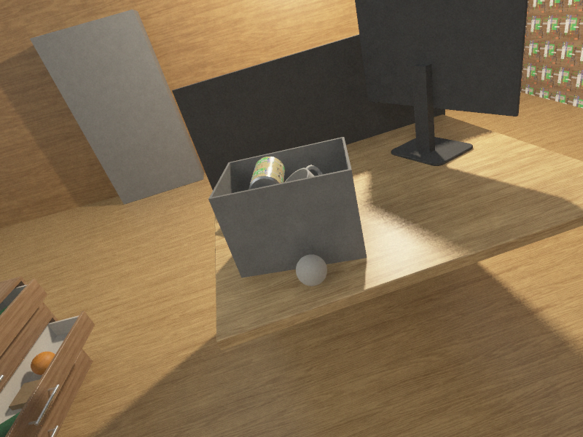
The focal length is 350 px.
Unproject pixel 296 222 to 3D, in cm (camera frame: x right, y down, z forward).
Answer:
(1.0, 0.9, 73.9)

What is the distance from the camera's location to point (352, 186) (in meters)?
0.688

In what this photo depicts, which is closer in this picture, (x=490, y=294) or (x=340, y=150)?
(x=340, y=150)

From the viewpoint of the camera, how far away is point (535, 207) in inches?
30.69

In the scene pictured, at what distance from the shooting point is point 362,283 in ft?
2.337

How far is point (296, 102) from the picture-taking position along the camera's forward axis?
1288 millimetres

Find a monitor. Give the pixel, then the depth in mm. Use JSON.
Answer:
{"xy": [442, 63], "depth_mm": 974}

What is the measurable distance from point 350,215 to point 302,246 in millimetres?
131

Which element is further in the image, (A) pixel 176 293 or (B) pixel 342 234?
(A) pixel 176 293

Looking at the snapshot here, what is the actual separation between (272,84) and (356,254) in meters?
0.764

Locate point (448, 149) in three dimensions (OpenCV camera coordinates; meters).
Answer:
(0.508, -0.223, 1.116)

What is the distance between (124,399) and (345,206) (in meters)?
1.292

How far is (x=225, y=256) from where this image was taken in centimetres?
92.9

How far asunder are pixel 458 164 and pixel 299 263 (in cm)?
62.9

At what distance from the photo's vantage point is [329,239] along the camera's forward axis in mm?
758

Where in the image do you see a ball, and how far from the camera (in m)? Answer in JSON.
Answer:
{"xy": [311, 270], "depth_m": 0.704}

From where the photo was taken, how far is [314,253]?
77.9cm

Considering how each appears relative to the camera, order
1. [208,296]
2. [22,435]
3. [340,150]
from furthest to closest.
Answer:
[208,296]
[22,435]
[340,150]

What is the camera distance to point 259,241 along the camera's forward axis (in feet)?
2.528
